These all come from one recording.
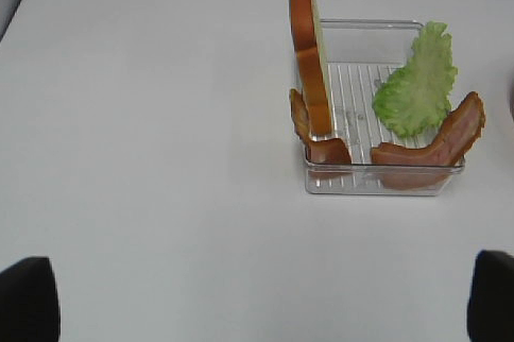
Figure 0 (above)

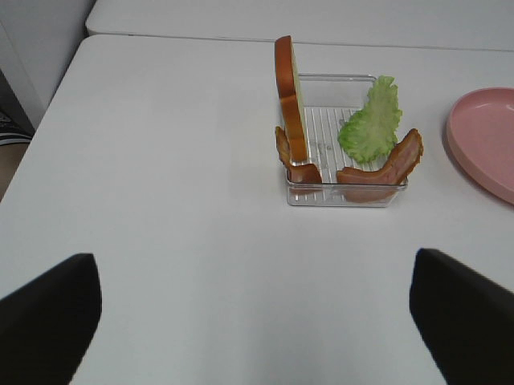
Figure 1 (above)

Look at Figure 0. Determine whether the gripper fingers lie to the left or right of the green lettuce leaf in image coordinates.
left
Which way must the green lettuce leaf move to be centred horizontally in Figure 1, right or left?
left
